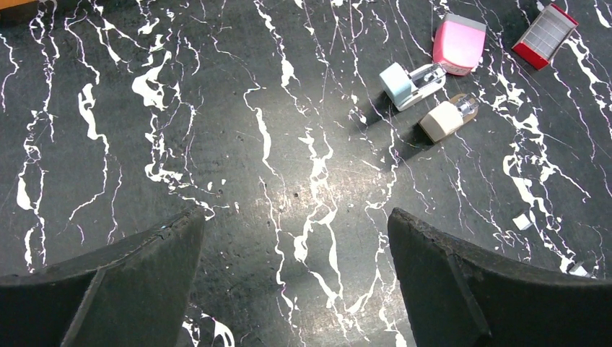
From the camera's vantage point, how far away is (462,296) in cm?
8.1

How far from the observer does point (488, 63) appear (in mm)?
322

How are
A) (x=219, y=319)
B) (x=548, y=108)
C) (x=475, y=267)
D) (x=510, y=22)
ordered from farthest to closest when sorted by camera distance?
(x=510, y=22), (x=548, y=108), (x=219, y=319), (x=475, y=267)

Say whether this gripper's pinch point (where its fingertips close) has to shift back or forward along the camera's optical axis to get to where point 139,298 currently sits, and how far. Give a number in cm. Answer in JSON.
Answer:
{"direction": "back", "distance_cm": 6.0}

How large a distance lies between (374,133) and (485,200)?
0.119 metres

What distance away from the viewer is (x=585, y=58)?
0.336 metres

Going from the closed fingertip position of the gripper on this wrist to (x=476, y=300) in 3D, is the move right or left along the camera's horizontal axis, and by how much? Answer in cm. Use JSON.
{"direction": "right", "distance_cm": 4.5}

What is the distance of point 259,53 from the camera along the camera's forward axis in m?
0.296

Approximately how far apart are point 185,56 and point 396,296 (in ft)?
0.930

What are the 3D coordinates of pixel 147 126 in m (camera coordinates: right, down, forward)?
(-0.132, -0.043, 0.269)

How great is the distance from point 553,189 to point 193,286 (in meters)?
0.340

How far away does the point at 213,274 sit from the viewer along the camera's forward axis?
0.248m

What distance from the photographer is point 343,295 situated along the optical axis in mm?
254

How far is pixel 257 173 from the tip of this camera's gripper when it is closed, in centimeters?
12.7

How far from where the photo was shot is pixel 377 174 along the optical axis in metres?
0.281

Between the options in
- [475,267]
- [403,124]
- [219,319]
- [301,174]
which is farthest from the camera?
[403,124]

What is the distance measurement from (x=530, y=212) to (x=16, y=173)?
448mm

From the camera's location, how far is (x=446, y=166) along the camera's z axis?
0.290 metres

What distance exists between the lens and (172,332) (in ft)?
0.370

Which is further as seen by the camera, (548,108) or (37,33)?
(548,108)

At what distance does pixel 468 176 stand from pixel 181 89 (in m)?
0.275

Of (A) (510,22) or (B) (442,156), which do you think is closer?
(B) (442,156)

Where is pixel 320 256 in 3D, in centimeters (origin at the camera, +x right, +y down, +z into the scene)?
(1.6, 6.7, 25.9)

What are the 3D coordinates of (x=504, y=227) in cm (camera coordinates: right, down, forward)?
(18.6, 4.6, 28.2)

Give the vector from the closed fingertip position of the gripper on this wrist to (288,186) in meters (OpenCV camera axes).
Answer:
(-0.008, -0.009, 0.121)

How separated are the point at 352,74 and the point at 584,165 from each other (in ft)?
0.814
